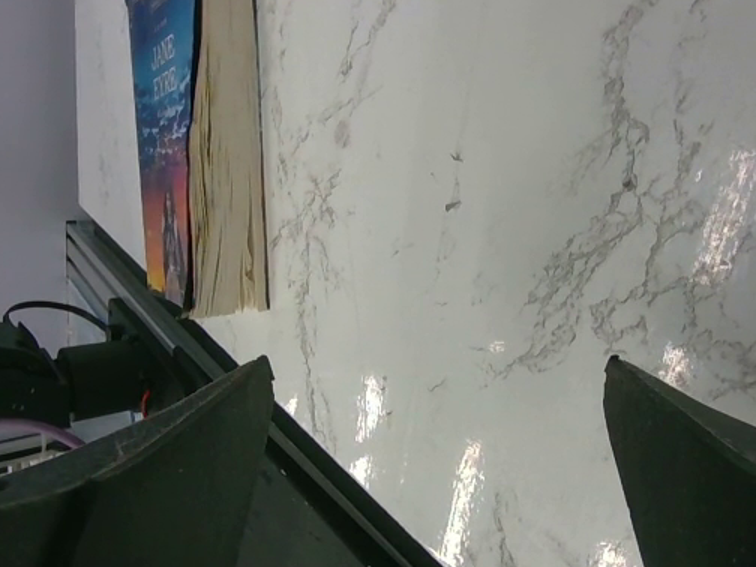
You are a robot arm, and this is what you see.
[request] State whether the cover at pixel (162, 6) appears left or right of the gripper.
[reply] The cover at pixel (162, 6)? left.
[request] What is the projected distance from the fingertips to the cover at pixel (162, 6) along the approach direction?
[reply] 28.5 cm or so.
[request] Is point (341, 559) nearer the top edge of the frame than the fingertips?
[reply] No.
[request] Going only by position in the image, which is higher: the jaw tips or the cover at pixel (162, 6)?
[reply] The cover at pixel (162, 6) is higher in the image.
